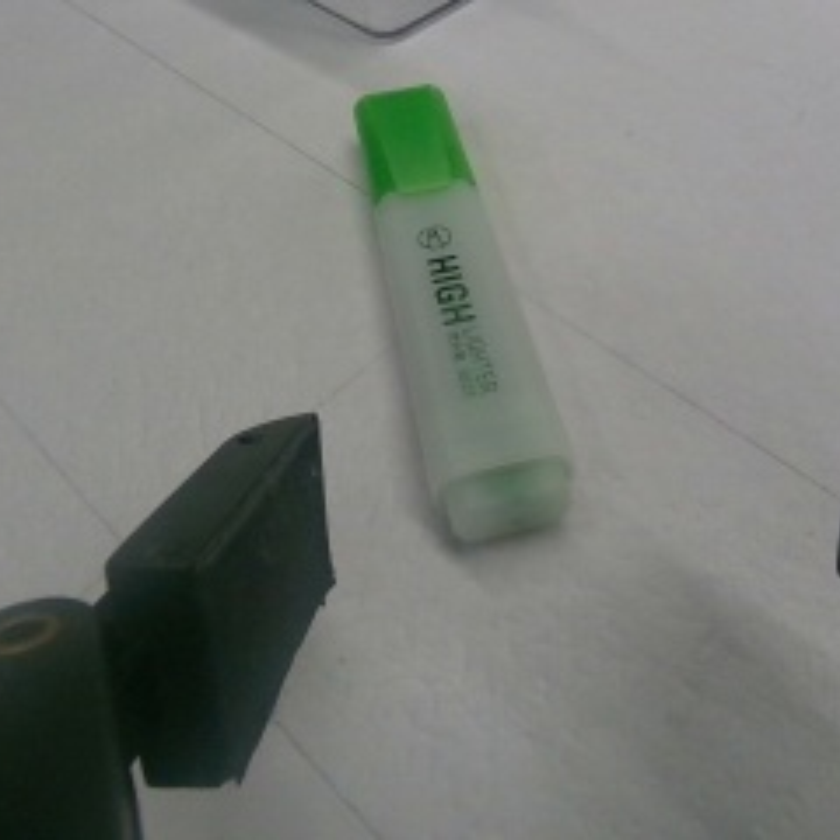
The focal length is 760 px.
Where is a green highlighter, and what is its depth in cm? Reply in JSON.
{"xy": [467, 334], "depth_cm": 14.5}
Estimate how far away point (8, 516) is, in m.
0.143
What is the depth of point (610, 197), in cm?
18.6
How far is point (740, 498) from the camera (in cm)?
14.1
